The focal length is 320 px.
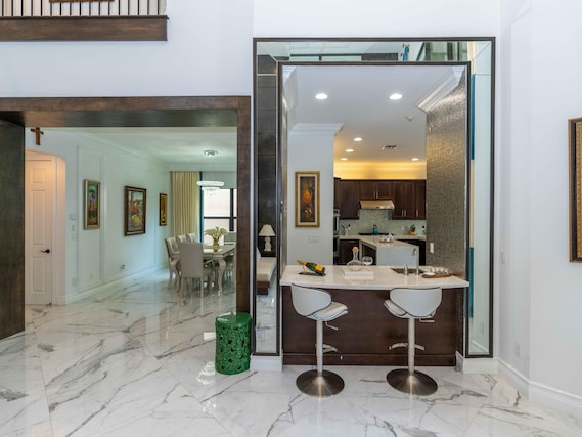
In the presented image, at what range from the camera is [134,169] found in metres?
6.75

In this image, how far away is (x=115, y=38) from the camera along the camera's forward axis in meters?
2.96

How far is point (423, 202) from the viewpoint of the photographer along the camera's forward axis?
26.1ft

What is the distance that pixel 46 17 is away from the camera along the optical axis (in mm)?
2962

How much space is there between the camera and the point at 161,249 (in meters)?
8.06

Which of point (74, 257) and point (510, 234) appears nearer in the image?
point (510, 234)

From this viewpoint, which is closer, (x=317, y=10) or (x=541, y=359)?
(x=541, y=359)

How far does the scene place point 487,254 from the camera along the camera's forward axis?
2717mm

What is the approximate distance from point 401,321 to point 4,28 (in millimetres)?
4563

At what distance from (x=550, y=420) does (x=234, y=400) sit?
85.1 inches

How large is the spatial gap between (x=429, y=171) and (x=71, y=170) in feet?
16.7

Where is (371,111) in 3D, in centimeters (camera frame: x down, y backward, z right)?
(-141, -420, 106)

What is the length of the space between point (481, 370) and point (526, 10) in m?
2.90

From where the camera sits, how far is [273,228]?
2.80m

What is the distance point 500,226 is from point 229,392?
257cm

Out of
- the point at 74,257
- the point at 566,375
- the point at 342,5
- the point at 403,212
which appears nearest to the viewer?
the point at 566,375

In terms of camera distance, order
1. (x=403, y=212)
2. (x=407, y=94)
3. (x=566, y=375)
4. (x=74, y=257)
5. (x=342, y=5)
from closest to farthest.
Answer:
(x=566, y=375) → (x=342, y=5) → (x=407, y=94) → (x=74, y=257) → (x=403, y=212)

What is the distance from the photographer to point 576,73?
215cm

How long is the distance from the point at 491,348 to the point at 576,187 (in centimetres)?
147

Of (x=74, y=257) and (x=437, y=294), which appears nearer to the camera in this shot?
(x=437, y=294)

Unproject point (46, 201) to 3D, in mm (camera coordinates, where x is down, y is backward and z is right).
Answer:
(-257, -4801, -3616)

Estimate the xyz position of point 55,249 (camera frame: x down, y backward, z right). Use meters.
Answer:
(0.46, -4.82, -3.49)

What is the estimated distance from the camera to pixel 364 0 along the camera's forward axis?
274 centimetres
